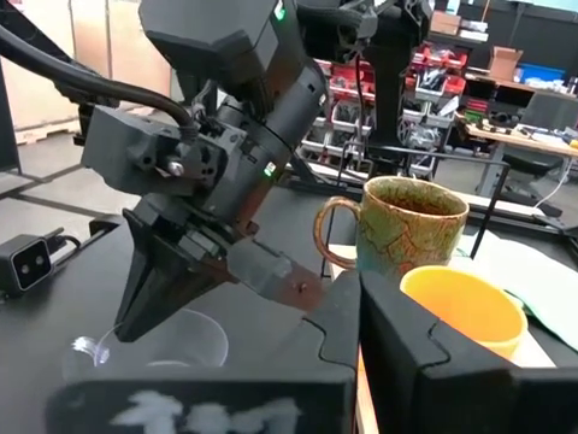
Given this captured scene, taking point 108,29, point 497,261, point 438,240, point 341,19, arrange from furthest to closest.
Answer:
point 108,29 → point 497,261 → point 438,240 → point 341,19

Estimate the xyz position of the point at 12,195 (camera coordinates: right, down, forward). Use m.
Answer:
(-1.657, -0.127, 2.448)

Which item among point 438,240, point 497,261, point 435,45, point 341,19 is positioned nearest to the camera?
point 341,19

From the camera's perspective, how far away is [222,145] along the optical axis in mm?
231

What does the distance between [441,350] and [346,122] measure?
2.46 metres

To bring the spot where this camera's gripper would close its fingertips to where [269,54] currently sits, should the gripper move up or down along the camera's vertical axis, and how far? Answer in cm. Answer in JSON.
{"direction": "up", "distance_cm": 10.0}

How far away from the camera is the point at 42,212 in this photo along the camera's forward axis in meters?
2.31

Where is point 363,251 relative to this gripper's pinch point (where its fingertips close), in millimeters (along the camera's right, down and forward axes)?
(55, 15, 271)

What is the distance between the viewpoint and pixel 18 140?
310.8 cm

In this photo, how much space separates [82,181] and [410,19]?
2.77 meters

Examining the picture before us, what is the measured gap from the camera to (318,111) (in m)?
0.26

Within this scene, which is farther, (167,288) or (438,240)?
(438,240)

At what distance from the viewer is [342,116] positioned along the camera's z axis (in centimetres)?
243.1

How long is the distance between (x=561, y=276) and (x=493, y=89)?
353.2 centimetres

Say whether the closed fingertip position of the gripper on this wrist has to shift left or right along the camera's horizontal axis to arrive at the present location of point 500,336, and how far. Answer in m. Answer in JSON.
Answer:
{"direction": "right", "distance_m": 0.129}

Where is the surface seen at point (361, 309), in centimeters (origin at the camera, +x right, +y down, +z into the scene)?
(1.6, 2.0, 8.4)

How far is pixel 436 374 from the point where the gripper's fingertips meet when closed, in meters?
0.06

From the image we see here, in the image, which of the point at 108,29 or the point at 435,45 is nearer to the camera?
the point at 435,45

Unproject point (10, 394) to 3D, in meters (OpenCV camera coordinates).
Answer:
(-0.216, 0.139, 0.316)

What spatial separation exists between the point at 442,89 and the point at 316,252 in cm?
204.3

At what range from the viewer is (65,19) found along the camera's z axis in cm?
324.6

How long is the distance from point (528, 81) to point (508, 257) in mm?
3812

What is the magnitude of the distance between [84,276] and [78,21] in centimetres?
364.6

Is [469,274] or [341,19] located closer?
[341,19]

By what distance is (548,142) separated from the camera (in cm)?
221.1

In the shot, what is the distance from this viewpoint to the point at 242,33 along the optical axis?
0.18 m

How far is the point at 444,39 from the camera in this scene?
2229 millimetres
